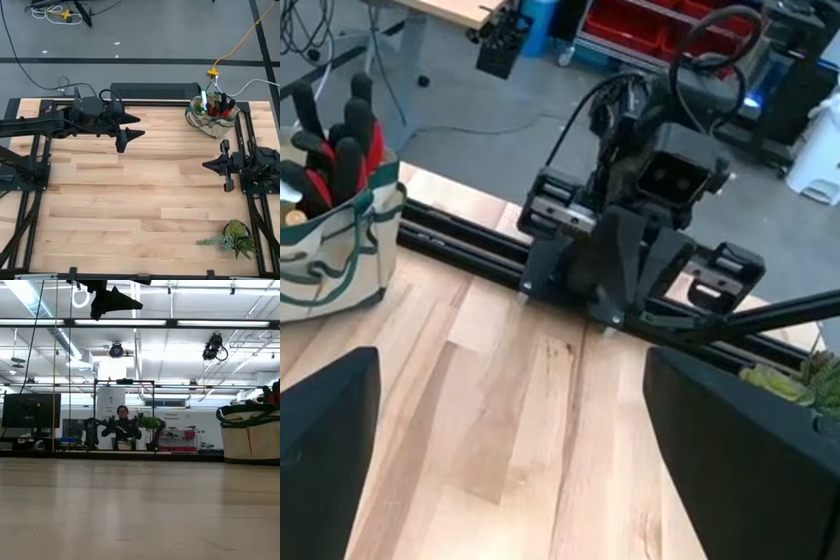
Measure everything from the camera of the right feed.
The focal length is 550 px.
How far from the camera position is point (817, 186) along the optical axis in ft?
12.400

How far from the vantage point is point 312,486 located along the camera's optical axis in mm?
69

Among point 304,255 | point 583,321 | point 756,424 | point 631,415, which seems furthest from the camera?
point 583,321

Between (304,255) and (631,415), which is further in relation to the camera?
(631,415)

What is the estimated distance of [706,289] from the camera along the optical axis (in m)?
0.466

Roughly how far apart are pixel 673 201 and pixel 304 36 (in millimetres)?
3323

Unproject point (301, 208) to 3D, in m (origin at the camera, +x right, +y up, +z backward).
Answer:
(-0.212, 0.059, -0.421)

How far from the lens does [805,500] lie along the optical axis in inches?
2.74

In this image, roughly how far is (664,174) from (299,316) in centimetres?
33.7

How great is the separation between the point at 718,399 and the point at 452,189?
0.713m

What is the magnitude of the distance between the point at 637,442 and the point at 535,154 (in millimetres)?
2555

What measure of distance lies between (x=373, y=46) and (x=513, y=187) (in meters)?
1.141

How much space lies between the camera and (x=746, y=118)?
4.090 m

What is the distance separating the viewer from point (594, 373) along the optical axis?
0.596m

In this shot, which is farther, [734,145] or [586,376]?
[734,145]

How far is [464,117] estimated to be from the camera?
3002 millimetres

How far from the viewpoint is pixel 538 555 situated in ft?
1.376

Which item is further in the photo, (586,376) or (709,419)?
(586,376)

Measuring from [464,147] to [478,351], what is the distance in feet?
7.651

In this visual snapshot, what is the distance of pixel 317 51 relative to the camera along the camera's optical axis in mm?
2901

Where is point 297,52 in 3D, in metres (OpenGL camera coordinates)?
(-1.494, 1.304, -2.917)

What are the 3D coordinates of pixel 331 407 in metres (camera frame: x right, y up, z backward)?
(-0.033, -0.019, -0.075)

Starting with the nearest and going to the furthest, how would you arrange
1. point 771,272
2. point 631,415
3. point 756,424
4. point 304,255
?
point 756,424 < point 304,255 < point 631,415 < point 771,272
